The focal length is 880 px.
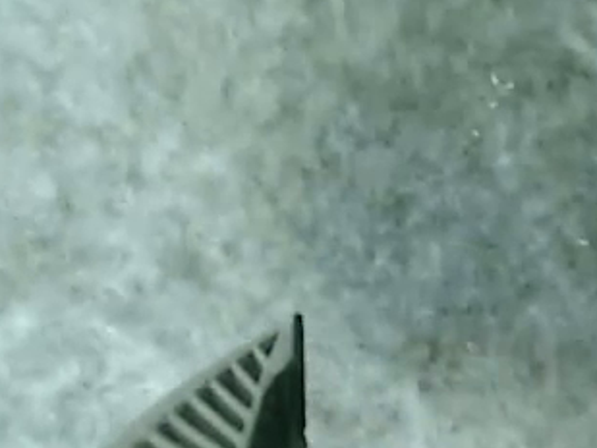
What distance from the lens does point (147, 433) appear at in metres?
0.10

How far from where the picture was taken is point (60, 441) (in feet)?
0.46

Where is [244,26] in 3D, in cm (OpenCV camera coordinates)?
(-0.7, -2.7, 11.8)

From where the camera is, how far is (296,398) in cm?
11.4

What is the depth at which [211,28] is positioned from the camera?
0.12m

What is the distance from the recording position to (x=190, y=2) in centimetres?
11.9

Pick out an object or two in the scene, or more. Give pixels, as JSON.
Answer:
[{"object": "grey mat", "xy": [563, 124]}]

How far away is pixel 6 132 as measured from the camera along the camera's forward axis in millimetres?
130

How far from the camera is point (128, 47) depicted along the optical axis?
0.402 feet

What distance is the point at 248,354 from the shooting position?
0.11 meters

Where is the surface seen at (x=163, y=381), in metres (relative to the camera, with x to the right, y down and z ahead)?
(-0.020, 0.023, 0.135)
